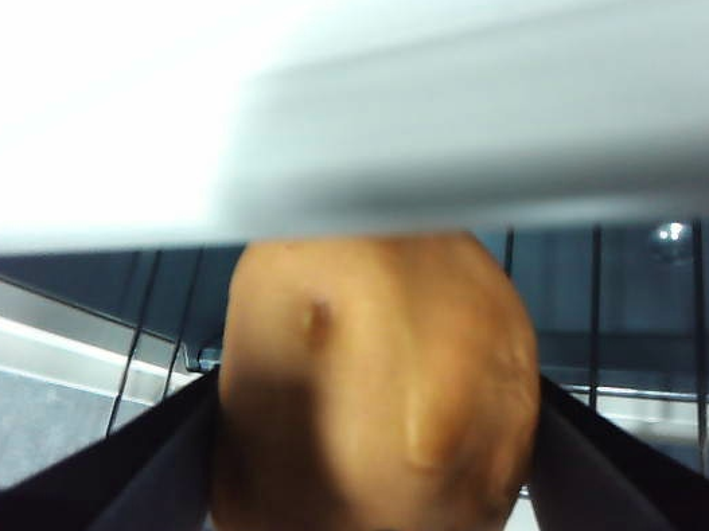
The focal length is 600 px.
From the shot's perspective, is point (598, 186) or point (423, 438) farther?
point (423, 438)

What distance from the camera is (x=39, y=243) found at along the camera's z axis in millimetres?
86

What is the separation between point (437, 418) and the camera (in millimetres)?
89

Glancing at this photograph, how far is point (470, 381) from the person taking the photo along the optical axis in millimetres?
91

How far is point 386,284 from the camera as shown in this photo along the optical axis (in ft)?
0.301

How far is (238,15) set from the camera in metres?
0.062

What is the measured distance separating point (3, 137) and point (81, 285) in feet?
0.425

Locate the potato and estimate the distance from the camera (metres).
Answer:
[376,403], 0.090 metres

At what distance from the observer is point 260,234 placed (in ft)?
0.251

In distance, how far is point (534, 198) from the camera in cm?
6.2

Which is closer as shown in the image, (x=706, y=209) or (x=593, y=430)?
(x=706, y=209)

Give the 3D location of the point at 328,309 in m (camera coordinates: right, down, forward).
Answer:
(-0.004, 0.007, 0.093)

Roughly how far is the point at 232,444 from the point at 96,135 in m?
0.055

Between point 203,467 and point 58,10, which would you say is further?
point 203,467

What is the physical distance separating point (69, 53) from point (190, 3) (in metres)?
0.017

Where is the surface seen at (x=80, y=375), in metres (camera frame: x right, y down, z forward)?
(-0.100, 0.040, 0.227)

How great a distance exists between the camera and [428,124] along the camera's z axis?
6.1 centimetres

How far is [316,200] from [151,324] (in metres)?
0.170
